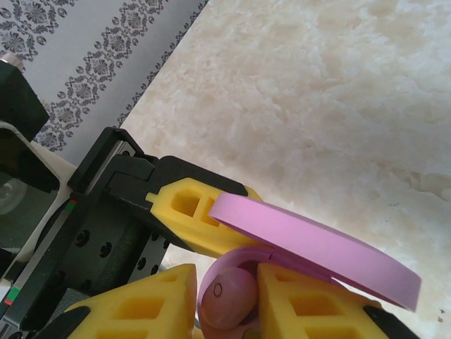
### How wide is the tiny whitish curved plastic earbud from the gripper's point of view? (in cm)
about 1.5 centimeters

